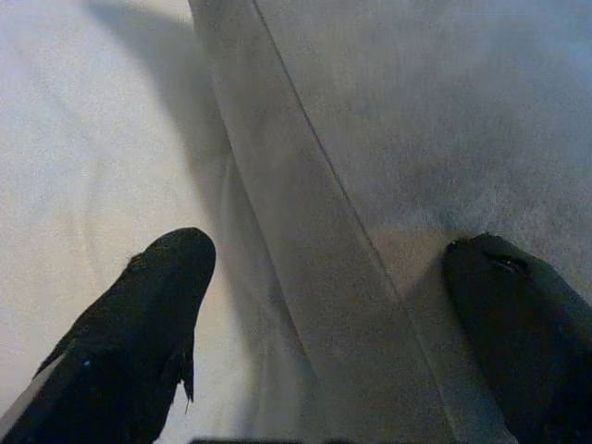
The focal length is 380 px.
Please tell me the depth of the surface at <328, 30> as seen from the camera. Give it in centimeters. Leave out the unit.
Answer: 13.7
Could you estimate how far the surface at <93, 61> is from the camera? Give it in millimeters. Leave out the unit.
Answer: 239
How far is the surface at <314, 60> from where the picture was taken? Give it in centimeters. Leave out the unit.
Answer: 13.2
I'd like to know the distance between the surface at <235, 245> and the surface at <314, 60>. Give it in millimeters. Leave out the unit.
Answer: 116
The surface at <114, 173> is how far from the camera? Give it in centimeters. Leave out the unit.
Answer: 20.8
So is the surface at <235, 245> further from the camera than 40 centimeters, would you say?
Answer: Nope
